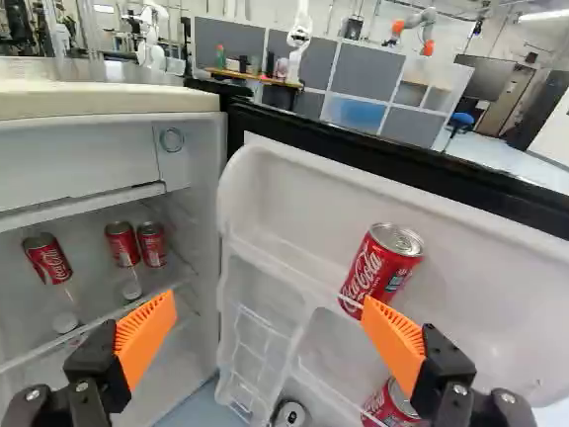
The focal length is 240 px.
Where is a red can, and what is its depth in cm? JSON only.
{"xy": [120, 232], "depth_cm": 52.1}
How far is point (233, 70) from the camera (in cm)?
272.7
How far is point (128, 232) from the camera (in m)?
0.53
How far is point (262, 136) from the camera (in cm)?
29.5
